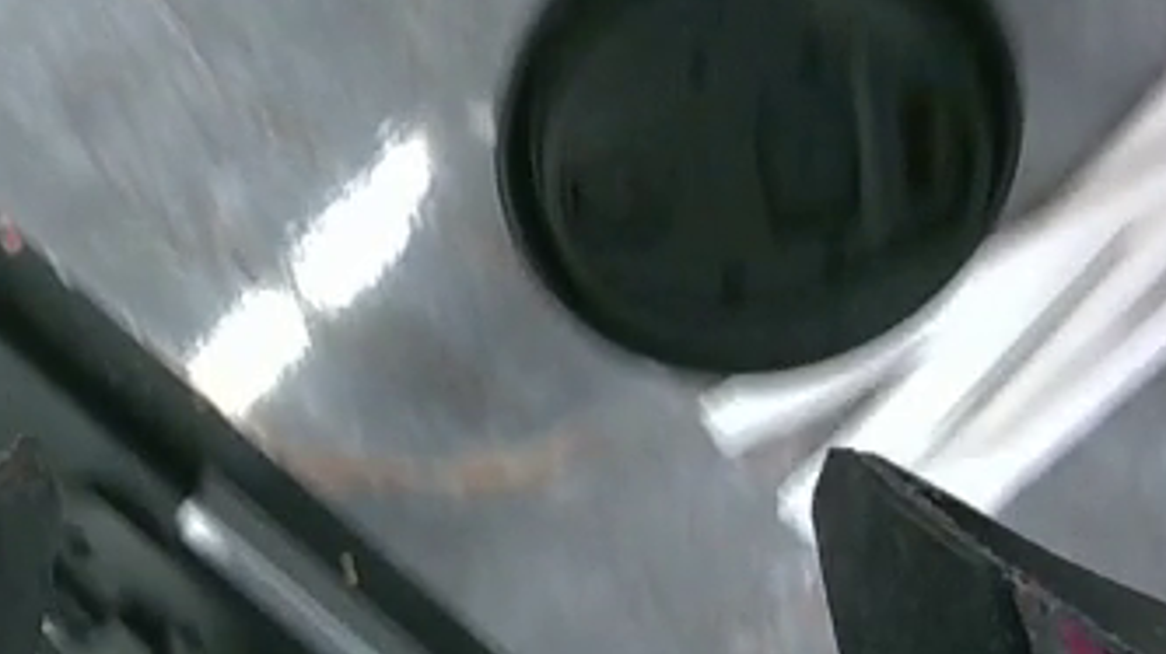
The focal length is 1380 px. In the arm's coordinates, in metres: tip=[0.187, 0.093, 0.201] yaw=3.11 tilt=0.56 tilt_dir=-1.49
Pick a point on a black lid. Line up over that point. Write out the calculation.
Black lid: at (761, 113)
Going straight down, the gripper lands at: (493, 139)
Gap right in the image ≈ 0.046 m
Gap up in the image ≈ 0.026 m
Image right, in the arm's axes = (cos(yaw), sin(yaw)) = (cos(3.11), sin(3.11)) = (-1.000, 0.032)
Image up, in the arm's axes = (-sin(yaw), cos(yaw)) = (-0.032, -1.000)
Move = gap right × image right + gap up × image up = 0.046 × (-1.000, 0.032) + 0.026 × (-0.032, -1.000) = (-0.047, -0.025) m
Target = tip + move = (0.187, 0.093) + (-0.047, -0.025) = (0.140, 0.068) m
Length of the move = √((-0.047)² + (-0.025)²) = 0.053 m
Lined up before the move (within 0.02 m)? 0.053 ≥ 0.02, so no
